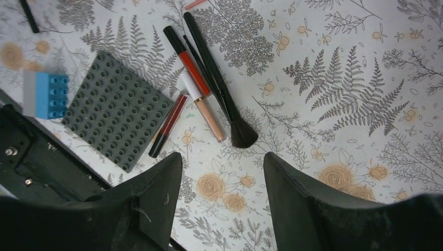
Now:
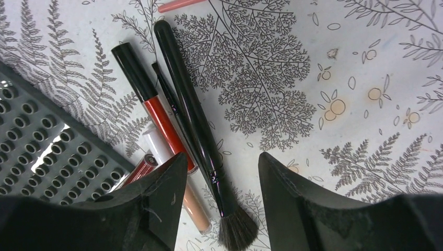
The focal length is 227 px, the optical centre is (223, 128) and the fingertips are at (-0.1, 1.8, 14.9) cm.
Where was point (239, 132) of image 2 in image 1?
[233, 66]
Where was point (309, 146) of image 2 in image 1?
[275, 67]
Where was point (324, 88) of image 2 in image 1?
[274, 32]
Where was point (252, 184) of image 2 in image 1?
[247, 101]
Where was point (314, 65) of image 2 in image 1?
[265, 21]
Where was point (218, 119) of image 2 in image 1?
[220, 61]
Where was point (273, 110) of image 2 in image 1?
[250, 49]
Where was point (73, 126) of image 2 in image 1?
[140, 81]
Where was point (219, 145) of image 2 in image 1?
[224, 78]
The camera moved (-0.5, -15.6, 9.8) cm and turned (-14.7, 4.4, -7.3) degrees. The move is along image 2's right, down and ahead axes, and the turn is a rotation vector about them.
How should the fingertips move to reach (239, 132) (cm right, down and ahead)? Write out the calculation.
Match in image 1: (233, 66)
Lens distortion: small
Without the rotation = (233, 66) rotated by (14.7, -4.4, 7.3) degrees = (228, -2)
Shift in y = -2 − 132 = -134 px
Pixels from centre = -2 − 128 = -130 px
Depth = (focal length × move down − pixels from centre × move ahead) ÷ shift = (227 × (-15.6) − (-130) × 9.8) ÷ (-134) = (-3541.2 − (-1274)) ÷ (-134) = -2267.2 ÷ (-134) = 16.9 cm
Right of the camera = (x − centre x) × depth ÷ focal length = (239 − 223) × 16.9 ÷ 227 = 1.2 cm
Down from the camera = (y − centre y) × depth ÷ focal length = (132 − 128) × 16.9 ÷ 227 = 0.3 cm
Offset = (right, down, depth) − fingertips = (1.2, 0.3, 16.9) − (-0.1, 1.8, 14.9) = (1.3, -1.5, 2.0) cm
Is that point where the fingertips would close? no
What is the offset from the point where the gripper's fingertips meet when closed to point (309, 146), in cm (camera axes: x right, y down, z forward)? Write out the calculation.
Match in image 1: (275, 67)
Lens distortion: small
Without the rotation = (275, 67) rotated by (14.7, -4.4, 7.3) degrees = (273, 7)
Shift in y = 7 − 146 = -139 px
Pixels from centre = 7 − 128 = -121 px
Depth = (focal length × move down − pixels from centre × move ahead) ÷ shift = (227 × (-15.6) − (-121) × 9.8) ÷ (-139) = (-3541.2 − (-1185.8)) ÷ (-139) = -2355.4 ÷ (-139) = 16.9 cm
Right of the camera = (x − centre x) × depth ÷ focal length = (309 − 223) × 16.9 ÷ 227 = 6.4 cm
Down from the camera = (y − centre y) × depth ÷ focal length = (146 − 128) × 16.9 ÷ 227 = 1.3 cm
Offset = (right, down, depth) − fingertips = (6.4, 1.3, 16.9) − (-0.1, 1.8, 14.9) = (6.5, -0.5, 2.0) cm
Is that point where the fingertips would close? no
